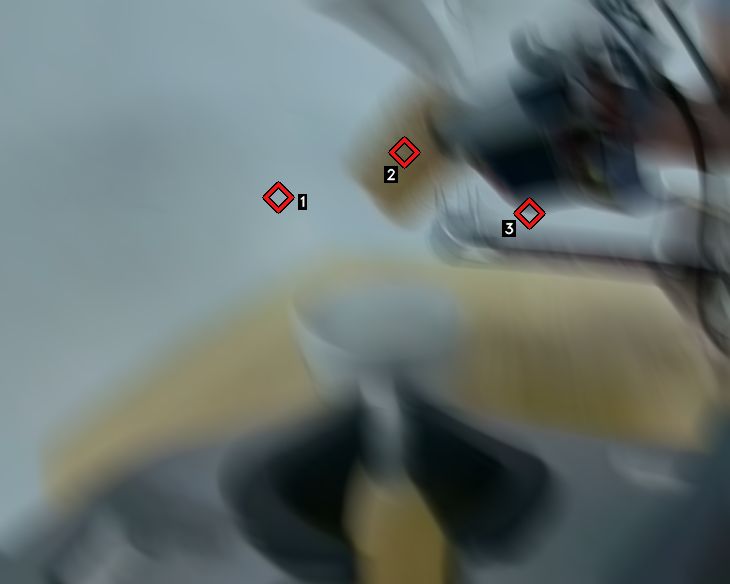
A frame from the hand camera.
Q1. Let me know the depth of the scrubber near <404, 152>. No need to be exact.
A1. I'd estimate 12 cm.

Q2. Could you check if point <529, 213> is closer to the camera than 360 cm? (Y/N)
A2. Y

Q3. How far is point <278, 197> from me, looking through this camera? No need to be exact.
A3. Around 41 cm.

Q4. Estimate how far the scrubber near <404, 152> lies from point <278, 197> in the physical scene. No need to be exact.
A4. Roughly 35 cm in a straight line.

